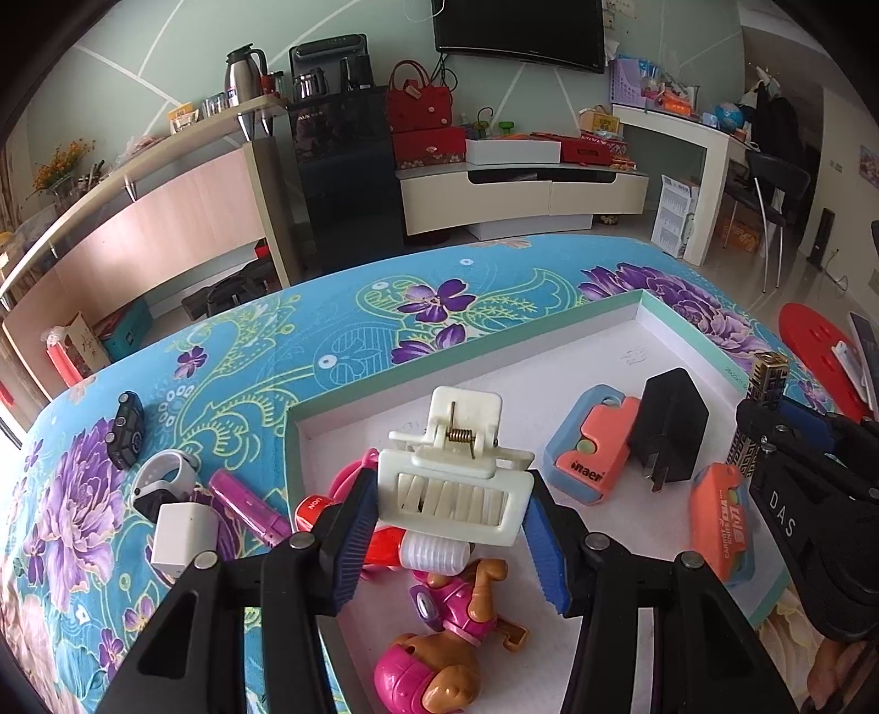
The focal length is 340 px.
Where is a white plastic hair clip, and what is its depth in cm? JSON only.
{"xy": [444, 484], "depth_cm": 10.6}
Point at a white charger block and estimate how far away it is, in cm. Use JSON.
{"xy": [187, 529], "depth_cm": 14.0}
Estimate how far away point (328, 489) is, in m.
0.16
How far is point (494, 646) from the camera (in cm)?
11.8
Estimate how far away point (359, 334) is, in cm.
26.9
